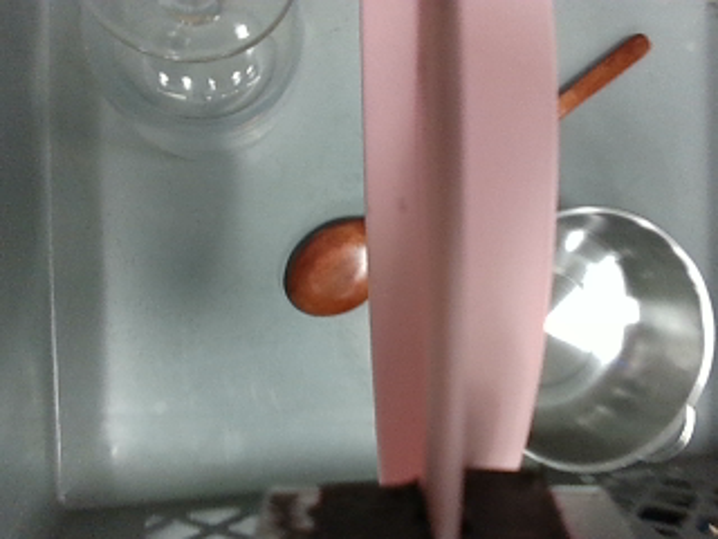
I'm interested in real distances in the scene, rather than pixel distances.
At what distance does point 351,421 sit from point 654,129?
223 millimetres

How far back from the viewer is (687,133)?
0.374 m

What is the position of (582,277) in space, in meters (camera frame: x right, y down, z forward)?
(0.111, 0.005, 0.361)

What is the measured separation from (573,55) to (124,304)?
0.843 feet

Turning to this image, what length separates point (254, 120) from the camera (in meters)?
0.329

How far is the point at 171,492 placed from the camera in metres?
0.328

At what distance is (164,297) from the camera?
1.069 ft

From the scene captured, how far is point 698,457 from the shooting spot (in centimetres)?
37.5

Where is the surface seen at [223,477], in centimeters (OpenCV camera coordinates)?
(-7.1, 10.1, 33.3)

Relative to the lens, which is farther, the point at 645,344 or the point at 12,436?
the point at 645,344

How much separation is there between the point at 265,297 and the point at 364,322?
51 mm

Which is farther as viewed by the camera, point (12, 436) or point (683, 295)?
point (683, 295)

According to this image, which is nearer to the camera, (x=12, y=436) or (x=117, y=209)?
(x=12, y=436)

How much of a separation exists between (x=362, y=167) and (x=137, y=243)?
0.371ft

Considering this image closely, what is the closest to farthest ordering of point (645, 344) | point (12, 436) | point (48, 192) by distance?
point (12, 436) < point (48, 192) < point (645, 344)

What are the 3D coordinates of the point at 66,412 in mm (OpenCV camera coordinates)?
(-140, 66, 318)

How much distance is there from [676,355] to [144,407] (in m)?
0.259

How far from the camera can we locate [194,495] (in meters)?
0.329

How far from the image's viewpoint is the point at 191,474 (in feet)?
1.083

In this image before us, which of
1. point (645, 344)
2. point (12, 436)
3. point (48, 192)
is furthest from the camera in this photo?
point (645, 344)

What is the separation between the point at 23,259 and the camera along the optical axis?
0.942ft

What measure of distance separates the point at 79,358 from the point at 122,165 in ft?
0.300

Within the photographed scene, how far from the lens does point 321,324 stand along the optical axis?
0.339m
